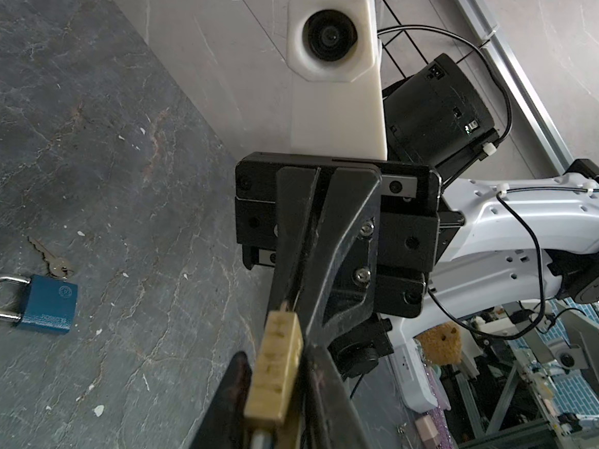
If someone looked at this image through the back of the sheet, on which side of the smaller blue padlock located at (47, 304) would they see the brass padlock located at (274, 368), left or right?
left
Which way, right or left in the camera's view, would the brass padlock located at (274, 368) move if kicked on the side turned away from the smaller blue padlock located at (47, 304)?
left
